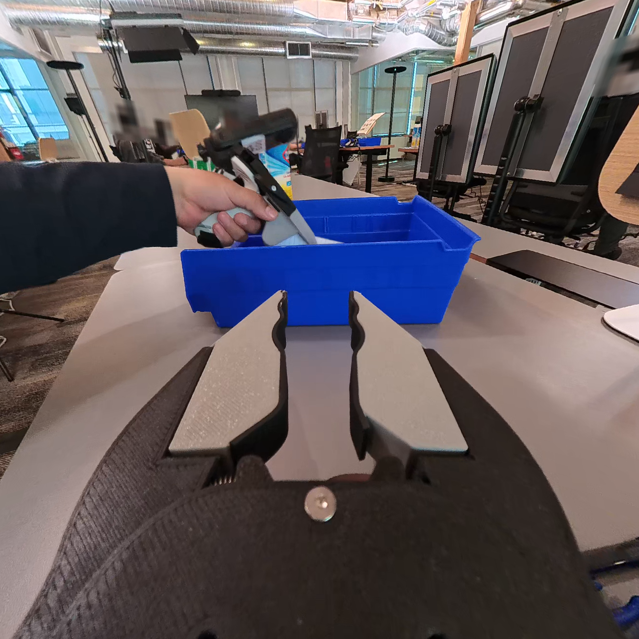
How much distance separates the camera from pixel x=471, y=453?
0.062m.
How much distance separates the camera from pixel x=48, y=558?
0.149m.
How much distance separates the camera from pixel x=594, y=285?
0.364m.
How much distance separates the camera from pixel x=423, y=401?
0.075m.
How much distance separates the camera from pixel x=5, y=458?
1.011m.
How much distance separates the camera from pixel x=103, y=168?
0.266m.
